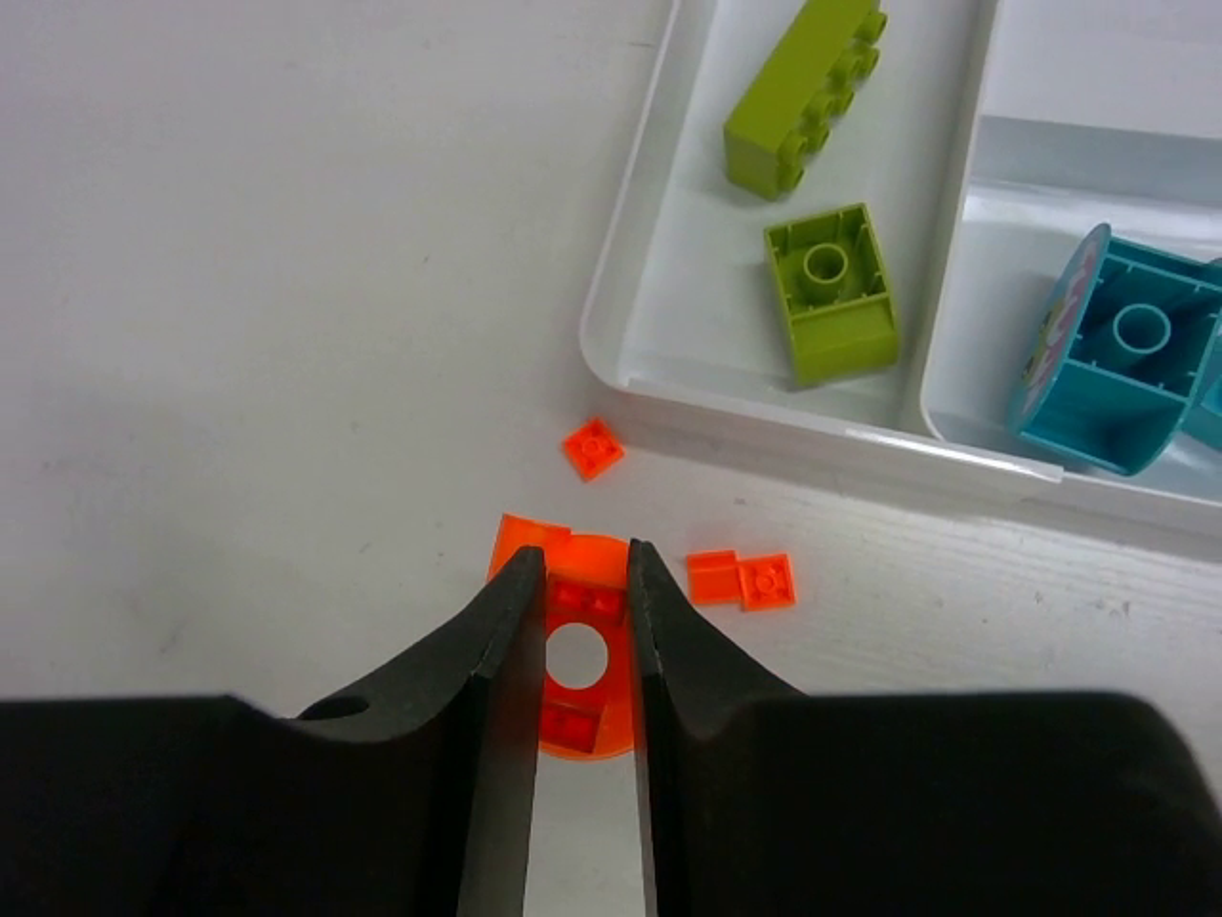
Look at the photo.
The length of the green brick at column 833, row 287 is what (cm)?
4.9 cm.
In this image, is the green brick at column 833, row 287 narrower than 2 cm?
No.
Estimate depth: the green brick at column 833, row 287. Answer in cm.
22.9 cm.
